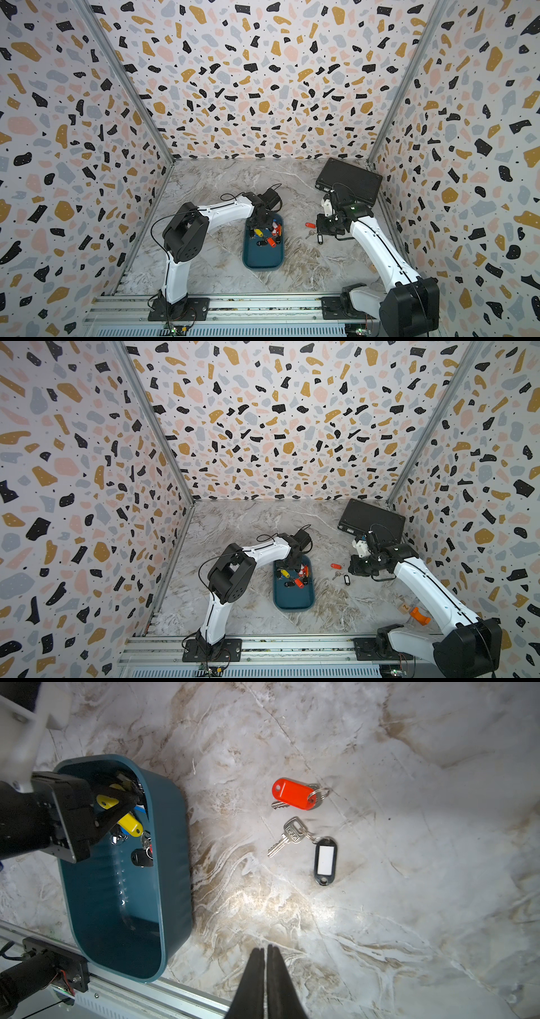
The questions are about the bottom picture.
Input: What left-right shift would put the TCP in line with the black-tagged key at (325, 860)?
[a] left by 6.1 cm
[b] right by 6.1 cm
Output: b
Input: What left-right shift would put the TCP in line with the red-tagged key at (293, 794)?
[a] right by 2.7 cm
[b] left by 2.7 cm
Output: a
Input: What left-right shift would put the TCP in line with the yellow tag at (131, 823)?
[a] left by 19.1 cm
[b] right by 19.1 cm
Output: a
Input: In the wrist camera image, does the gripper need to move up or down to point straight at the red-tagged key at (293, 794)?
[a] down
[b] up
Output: b
